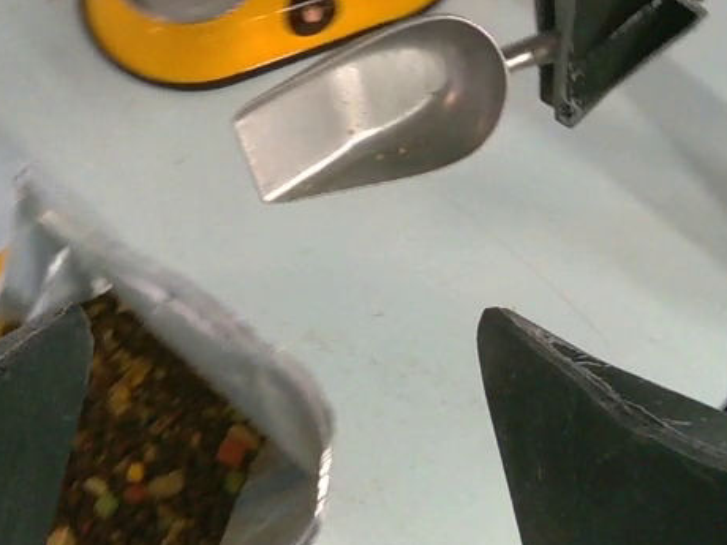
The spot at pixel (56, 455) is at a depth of 12.5cm.
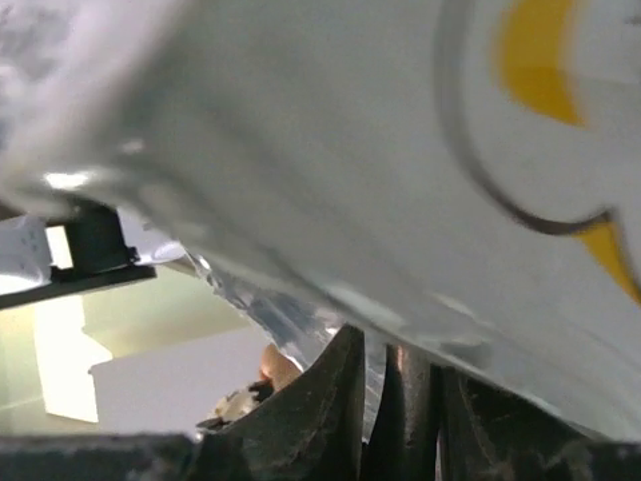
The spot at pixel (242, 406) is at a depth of 108.7cm.
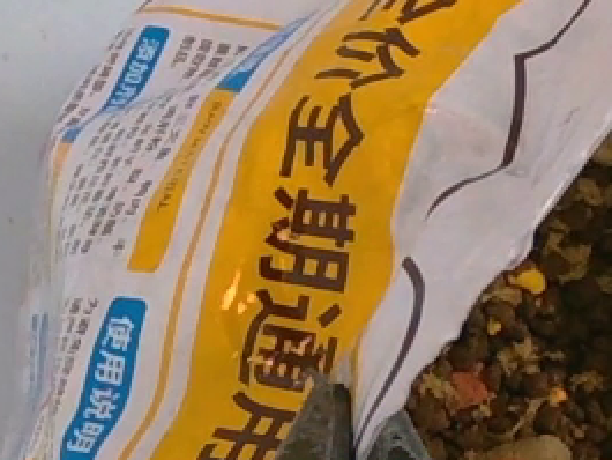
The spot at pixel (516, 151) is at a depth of 14.6cm.
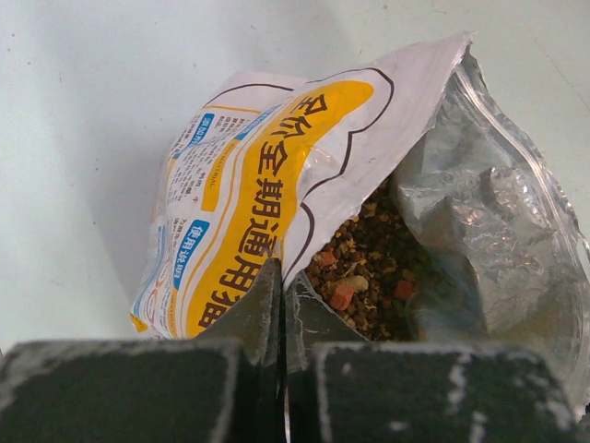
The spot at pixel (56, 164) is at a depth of 43.0cm.
